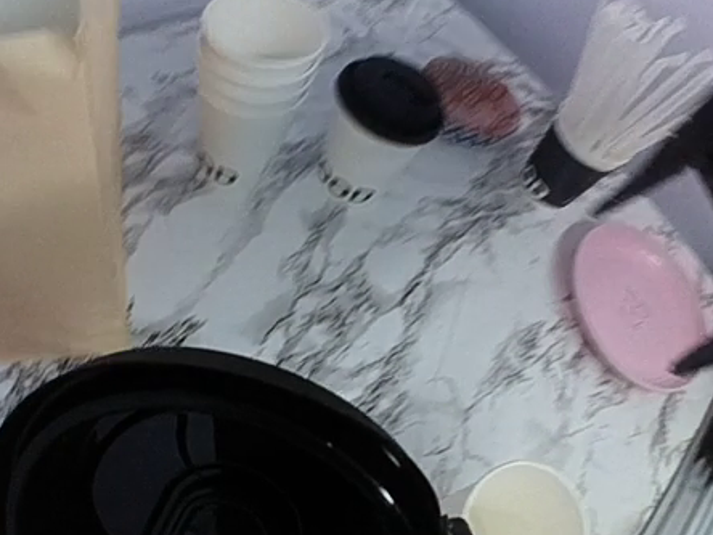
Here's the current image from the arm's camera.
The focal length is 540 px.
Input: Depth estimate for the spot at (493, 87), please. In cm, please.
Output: 56.9 centimeters
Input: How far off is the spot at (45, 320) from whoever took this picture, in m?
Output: 0.285 meters
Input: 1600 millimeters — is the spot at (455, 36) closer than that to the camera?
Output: Yes
